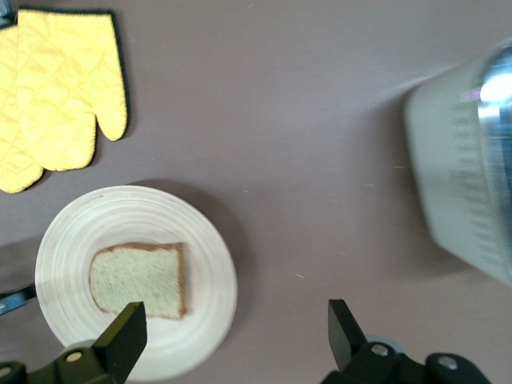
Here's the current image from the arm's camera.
**How much space is there between your fingertips and the plate seen at (114, 215)? Use centimeters.**
35.3 cm

**my fingertips and the bread seen at (129, 272), less than 21 cm apart? Return a boolean.**
false

